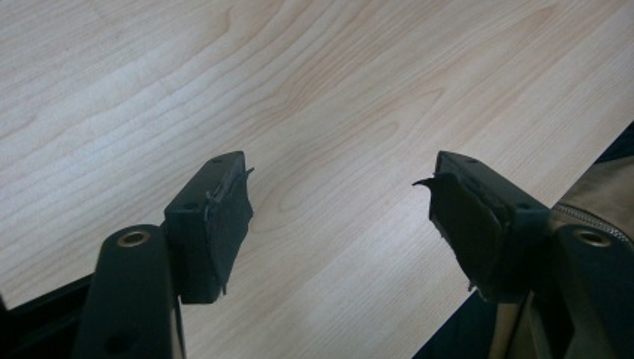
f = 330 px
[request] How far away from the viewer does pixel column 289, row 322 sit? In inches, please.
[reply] About 7.8 in
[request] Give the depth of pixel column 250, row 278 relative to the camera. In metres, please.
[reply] About 0.197 m
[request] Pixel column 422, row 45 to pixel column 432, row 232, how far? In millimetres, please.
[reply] About 141 mm
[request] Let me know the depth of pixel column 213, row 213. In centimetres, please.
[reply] About 7.7 cm
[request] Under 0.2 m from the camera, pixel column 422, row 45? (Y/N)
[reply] N
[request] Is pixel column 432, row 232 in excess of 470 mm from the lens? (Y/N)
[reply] N
